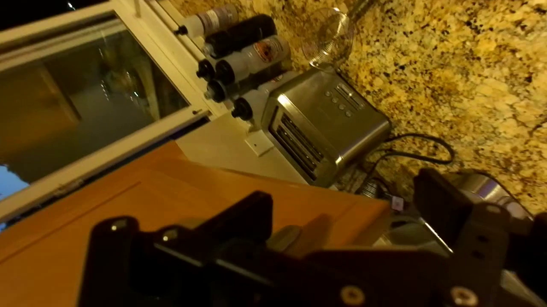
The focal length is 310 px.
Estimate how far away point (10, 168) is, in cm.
90.5
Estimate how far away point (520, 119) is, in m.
0.552
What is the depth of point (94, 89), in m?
1.069
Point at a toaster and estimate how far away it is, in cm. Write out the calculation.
Position in the image: (323, 126)
Opposite edges: (286, 82), (356, 159)
Size in pixels = √((356 - 286)² + (159 - 82)²) = 104 px
Actual size ≈ 24.3 cm
Distance from the camera = focal length · actual size / size in pixels = 310 · 24.3 / 104 = 72.4 cm
